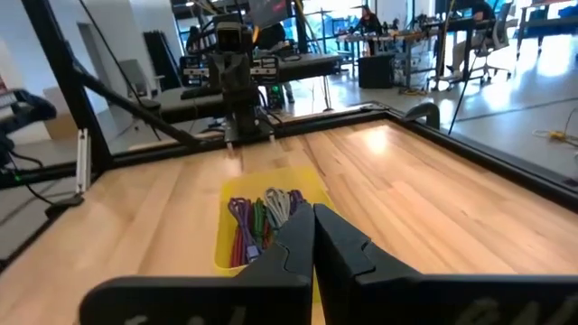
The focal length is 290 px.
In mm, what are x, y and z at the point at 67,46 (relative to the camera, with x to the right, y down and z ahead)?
(-454, -248, 605)

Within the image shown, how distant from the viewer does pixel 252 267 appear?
0.061 meters

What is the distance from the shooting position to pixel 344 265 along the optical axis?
0.218ft

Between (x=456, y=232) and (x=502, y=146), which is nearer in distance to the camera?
(x=456, y=232)

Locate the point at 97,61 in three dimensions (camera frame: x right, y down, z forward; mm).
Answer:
(-3310, -1832, 5138)

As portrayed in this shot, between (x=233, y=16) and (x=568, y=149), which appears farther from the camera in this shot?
(x=568, y=149)

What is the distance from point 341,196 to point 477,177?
0.213 m

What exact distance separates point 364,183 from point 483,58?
228.15 inches

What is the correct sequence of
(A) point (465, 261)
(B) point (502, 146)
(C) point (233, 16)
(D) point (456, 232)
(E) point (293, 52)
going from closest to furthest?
1. (A) point (465, 261)
2. (D) point (456, 232)
3. (C) point (233, 16)
4. (E) point (293, 52)
5. (B) point (502, 146)

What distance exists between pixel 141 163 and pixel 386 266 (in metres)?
0.746

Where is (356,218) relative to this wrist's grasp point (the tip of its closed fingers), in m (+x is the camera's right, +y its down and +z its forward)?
(0.085, 0.053, 0.288)

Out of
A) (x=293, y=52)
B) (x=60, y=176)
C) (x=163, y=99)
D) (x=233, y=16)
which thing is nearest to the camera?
(x=233, y=16)

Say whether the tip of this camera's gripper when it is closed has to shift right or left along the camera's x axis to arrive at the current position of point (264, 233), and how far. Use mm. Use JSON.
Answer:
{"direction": "left", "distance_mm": 36}

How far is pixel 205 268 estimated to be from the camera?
0.345 m

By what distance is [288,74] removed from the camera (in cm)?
104.8

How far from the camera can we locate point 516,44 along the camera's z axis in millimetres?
5311

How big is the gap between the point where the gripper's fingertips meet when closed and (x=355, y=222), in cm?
29.7

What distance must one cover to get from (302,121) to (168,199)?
1.379 ft

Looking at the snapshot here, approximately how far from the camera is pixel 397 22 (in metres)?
5.215

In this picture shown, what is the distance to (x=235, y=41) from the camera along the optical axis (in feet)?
1.771

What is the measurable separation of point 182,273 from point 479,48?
558.4 centimetres

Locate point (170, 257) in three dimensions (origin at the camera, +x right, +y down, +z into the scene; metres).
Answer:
(-0.146, 0.117, 0.371)

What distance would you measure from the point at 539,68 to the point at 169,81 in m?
6.137

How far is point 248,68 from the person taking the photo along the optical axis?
54.3 cm

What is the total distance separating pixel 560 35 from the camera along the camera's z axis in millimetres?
5162

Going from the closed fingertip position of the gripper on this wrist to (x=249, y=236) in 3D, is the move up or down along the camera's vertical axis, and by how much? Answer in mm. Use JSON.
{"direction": "down", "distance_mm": 61}
